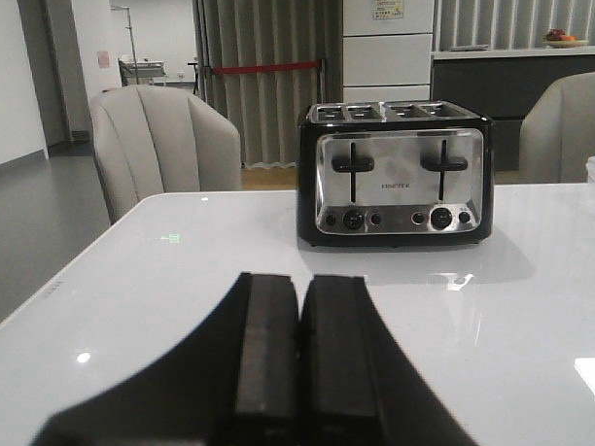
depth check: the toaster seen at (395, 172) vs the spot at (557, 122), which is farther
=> the spot at (557, 122)
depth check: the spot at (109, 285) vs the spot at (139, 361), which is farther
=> the spot at (109, 285)
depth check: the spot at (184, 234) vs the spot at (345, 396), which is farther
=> the spot at (184, 234)
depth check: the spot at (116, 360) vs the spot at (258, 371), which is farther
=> the spot at (116, 360)
